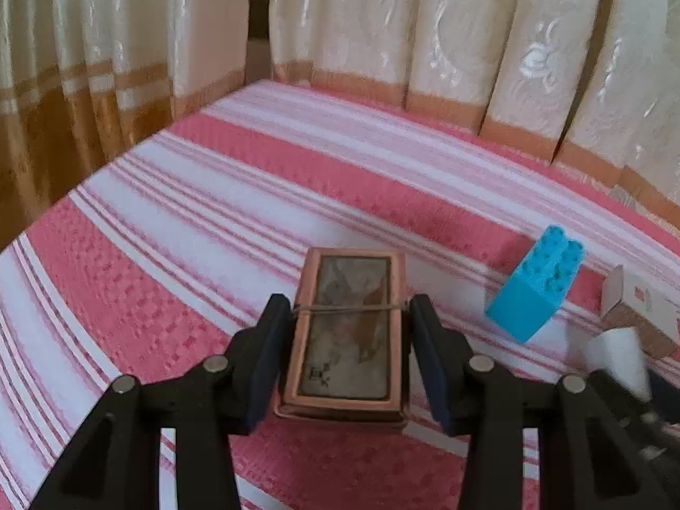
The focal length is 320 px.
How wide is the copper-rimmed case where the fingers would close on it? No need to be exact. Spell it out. Four centimetres
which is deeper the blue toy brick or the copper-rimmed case The blue toy brick
